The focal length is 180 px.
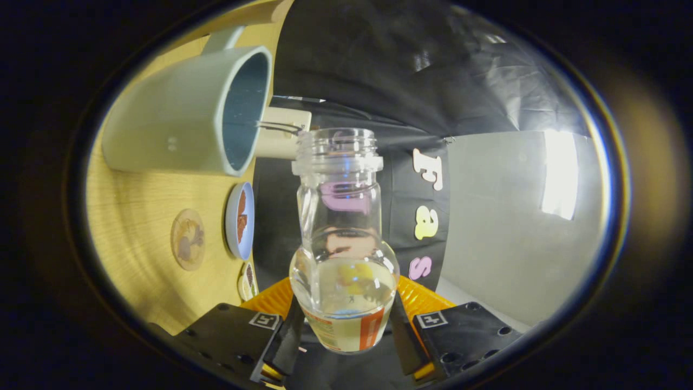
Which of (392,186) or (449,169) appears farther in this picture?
(449,169)

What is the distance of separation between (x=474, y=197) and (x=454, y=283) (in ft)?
3.517

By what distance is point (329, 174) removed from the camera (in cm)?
8.2

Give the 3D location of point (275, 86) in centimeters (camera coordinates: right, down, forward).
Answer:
(-37.6, -66.4, 65.6)

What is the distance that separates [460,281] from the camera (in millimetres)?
1437

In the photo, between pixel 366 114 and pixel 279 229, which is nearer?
pixel 279 229

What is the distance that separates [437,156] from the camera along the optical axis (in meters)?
1.417

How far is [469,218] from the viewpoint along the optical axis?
1423mm

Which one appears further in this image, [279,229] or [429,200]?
[429,200]

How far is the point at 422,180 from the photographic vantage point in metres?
1.253

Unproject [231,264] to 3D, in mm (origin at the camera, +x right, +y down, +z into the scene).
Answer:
(-258, 157, 302)

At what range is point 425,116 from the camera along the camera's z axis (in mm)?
1019

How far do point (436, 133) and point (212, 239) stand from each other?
1686 millimetres

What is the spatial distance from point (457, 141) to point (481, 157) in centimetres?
32.1

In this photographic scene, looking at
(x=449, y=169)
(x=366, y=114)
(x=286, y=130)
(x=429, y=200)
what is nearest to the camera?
(x=286, y=130)

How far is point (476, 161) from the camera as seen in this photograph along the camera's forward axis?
1.330 m

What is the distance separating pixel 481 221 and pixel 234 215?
1.781m

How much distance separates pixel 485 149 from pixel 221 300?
195.5cm

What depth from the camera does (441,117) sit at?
97.4 cm

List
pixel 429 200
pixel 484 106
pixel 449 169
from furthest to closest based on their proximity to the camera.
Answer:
pixel 449 169
pixel 429 200
pixel 484 106

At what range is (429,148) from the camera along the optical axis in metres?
1.365

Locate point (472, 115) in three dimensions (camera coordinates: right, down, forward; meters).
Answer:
(0.786, -0.639, 0.806)

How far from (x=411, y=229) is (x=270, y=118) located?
109.5 cm
